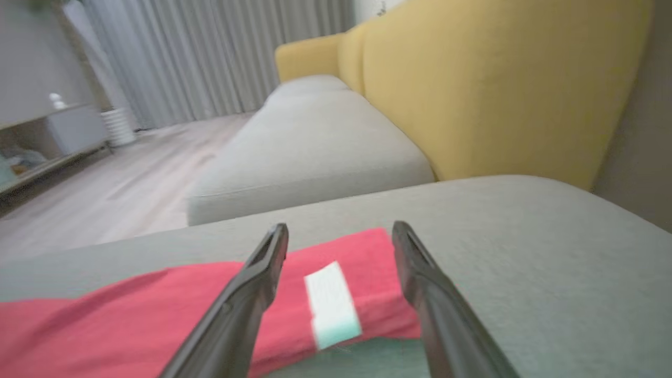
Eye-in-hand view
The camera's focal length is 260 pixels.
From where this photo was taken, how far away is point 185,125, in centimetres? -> About 316.1 cm.
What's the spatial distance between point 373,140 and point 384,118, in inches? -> About 8.1 in.
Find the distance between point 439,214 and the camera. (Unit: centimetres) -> About 30.1 cm.
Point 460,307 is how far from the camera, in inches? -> About 2.7 in.
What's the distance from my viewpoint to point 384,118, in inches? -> About 31.3 in.
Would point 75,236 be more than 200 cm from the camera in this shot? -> No.
